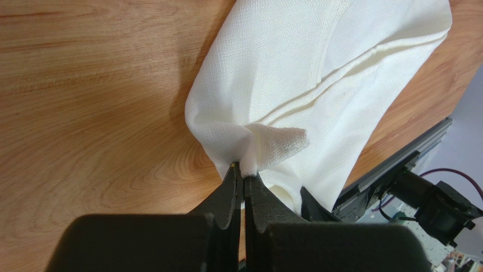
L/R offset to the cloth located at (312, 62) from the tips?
right 4.9 centimetres

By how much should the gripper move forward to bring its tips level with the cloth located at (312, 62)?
7.6 centimetres

